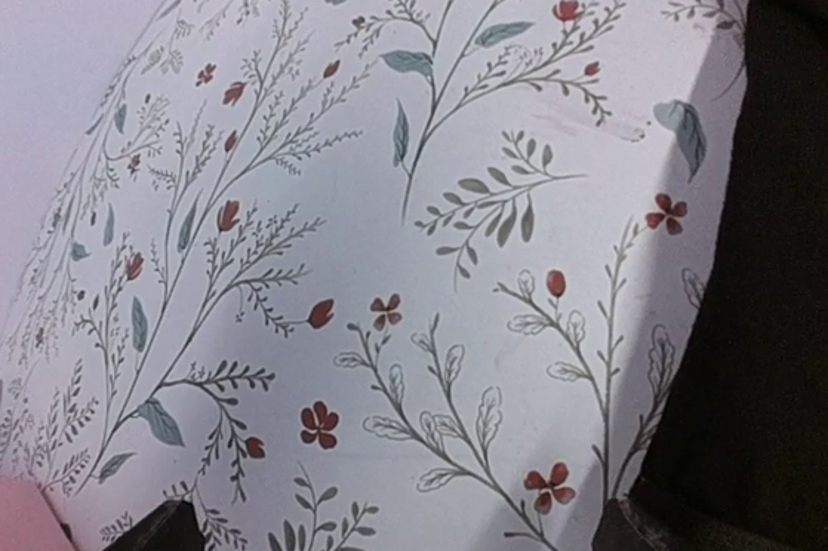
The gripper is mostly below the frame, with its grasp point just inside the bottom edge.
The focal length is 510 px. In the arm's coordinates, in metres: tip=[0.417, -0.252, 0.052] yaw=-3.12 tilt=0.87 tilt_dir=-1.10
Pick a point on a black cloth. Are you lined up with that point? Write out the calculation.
Black cloth: pixel (765, 440)
Going straight down, the gripper lands at: (476, 504)
Gap right in the picture ≈ 0.078 m
Gap up in the picture ≈ 0.013 m
Picture right, in the arm's axes = (cos(yaw), sin(yaw)) = (cos(-3.12), sin(-3.12)) = (-1.000, -0.022)
Picture up, in the arm's axes = (-sin(yaw), cos(yaw)) = (0.022, -1.000)
Move = gap right · picture right + gap up · picture up = 0.078 · (-1.000, -0.022) + 0.013 · (0.022, -1.000) = (-0.078, -0.015) m
Goal = tip + move = (0.417, -0.252) + (-0.078, -0.015) = (0.339, -0.267) m
Length of the move = √((-0.078)² + (-0.015)²) = 0.079 m
Lined up (within 0.02 m)? 0.079 ≥ 0.02, so no
